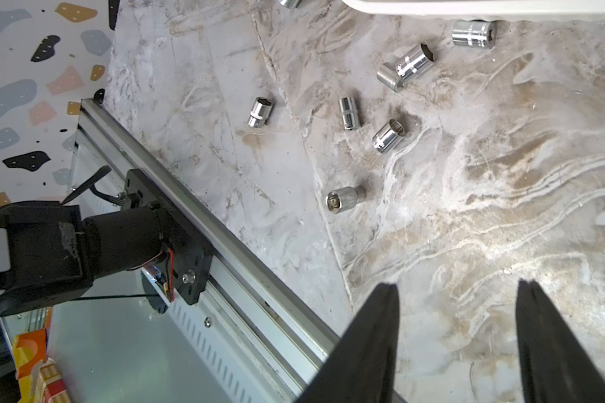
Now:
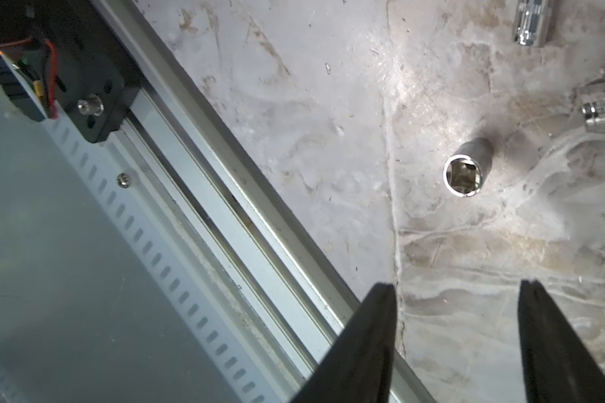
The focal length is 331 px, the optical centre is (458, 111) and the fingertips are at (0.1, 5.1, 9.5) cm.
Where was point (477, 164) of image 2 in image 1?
[351, 197]
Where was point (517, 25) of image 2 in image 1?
[346, 122]
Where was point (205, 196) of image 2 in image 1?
[250, 310]
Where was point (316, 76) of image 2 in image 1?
[285, 197]
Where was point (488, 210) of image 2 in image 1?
[375, 226]
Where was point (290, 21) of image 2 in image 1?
[270, 176]
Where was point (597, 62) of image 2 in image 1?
[385, 120]
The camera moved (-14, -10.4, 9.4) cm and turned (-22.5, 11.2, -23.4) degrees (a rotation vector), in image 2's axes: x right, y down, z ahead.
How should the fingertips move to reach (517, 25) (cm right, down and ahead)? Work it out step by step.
Same point in image 1: (346, 122)
Lens distortion: small
With the camera's turn undone = (346, 122) rotated by (22.5, -11.2, 23.4) degrees = (288, -88)
Disparity in x = 288 − 517 = -229 px
Pixels from centre = 288 − 458 = -170 px
Depth = (focal length × move right − pixels from centre × move ahead) ÷ disparity = (331 × (-14) − (-170) × 9.4) ÷ (-229) = (-4634 − (-1598)) ÷ (-229) = -3036 ÷ (-229) = 13.3 cm
Right of the camera ≈ 2.3 cm
Down from the camera ≈ -3.2 cm
From the fingertips = (right, down, depth) − fingertips = (2.3, -3.2, 13.3) − (0.1, 5.1, 9.5) = (2.2, -8.3, 3.8) cm
Would closing now pinch that exact spot? no
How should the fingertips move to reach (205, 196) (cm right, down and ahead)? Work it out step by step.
Same point in image 1: (250, 310)
Lens distortion: small, but non-square pixels can throw off triangulation
Depth ≈ 21.7 cm
Right of the camera ≈ -16.7 cm
Down from the camera ≈ 5.2 cm
From the fingertips = (right, down, depth) − fingertips = (-16.7, 5.2, 21.7) − (0.1, 5.1, 9.5) = (-16.8, 0.1, 12.2) cm
Would closing now pinch that exact spot? no
